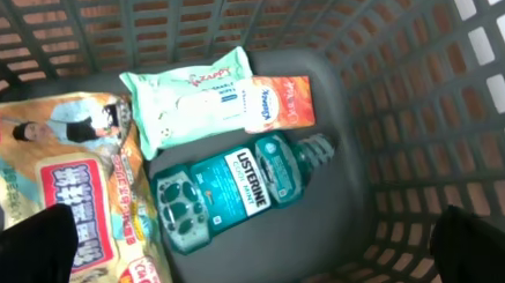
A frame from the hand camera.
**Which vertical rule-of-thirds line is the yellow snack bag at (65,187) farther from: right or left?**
Right

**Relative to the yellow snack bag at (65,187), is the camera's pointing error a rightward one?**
Yes

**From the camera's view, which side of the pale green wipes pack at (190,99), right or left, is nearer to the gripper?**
Right

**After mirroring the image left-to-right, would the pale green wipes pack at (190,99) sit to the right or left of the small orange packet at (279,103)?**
Right

